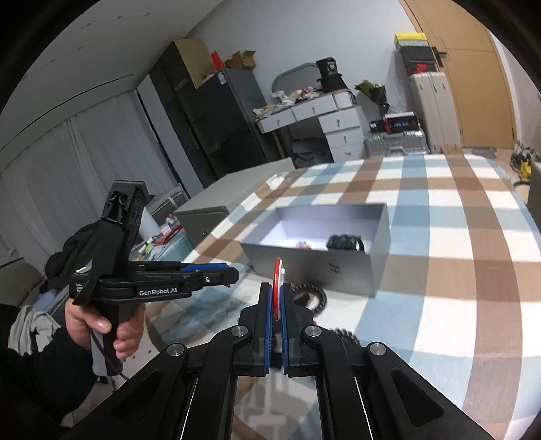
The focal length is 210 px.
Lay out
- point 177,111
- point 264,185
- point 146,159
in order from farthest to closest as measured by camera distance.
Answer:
point 146,159, point 177,111, point 264,185

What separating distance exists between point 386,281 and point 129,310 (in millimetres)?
270

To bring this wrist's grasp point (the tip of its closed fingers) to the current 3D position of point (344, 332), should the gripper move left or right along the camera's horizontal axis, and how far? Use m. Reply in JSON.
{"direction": "right", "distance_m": 0.062}

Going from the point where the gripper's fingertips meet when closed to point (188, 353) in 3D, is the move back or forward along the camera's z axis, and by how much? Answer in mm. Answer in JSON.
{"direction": "back", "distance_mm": 63}

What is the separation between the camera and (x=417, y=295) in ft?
0.578

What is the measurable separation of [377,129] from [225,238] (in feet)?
4.636

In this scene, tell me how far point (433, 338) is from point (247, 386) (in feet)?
0.605

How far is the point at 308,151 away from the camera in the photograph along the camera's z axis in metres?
1.958

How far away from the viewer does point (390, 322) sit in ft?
0.554

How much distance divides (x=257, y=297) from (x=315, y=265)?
4.04 inches

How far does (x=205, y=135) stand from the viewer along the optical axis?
230.7cm

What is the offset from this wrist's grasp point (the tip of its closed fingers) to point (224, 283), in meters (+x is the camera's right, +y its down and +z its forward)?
(-0.055, 0.014, 0.081)

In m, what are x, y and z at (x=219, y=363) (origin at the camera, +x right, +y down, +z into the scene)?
(-0.020, 0.044, 0.061)

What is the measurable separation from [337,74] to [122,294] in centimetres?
188.5

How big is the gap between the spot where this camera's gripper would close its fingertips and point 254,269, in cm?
18.5

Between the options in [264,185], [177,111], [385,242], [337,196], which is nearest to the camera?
[385,242]

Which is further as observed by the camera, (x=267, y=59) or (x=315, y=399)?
(x=267, y=59)

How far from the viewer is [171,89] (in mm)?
2029

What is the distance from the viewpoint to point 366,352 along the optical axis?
2.54 inches

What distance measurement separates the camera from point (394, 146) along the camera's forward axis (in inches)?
46.10

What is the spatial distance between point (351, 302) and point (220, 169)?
103.13 inches

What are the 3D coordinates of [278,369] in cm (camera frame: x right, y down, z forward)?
(0.2, 13.3, 17.5)

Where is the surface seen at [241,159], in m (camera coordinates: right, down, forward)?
(-0.391, -0.847, 2.217)

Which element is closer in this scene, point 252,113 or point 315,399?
point 315,399

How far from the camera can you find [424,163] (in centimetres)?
40.8

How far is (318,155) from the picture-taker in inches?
76.33
